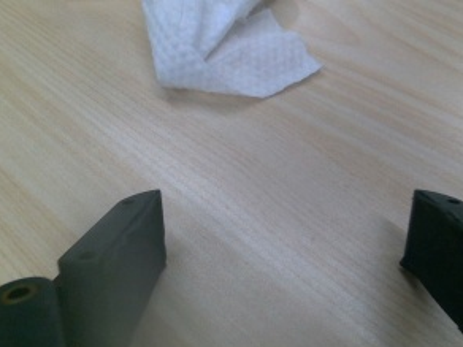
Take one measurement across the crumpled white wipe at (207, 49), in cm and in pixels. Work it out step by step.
True size ≈ 6.3 cm
Edges: (151, 49), (305, 49)
Size in pixels = 305 - 151 = 154 px
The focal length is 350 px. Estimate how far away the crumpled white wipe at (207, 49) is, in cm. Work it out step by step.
Depth = focal length · true size / size in pixels = 350 · 6.3 / 154 = 14.3 cm
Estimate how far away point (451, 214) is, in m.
0.073
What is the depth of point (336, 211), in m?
0.111
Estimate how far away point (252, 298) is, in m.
0.099
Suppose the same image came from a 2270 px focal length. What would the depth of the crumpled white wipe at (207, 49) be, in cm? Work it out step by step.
Depth = focal length · true size / size in pixels = 2270 · 6.3 / 154 = 92.9 cm
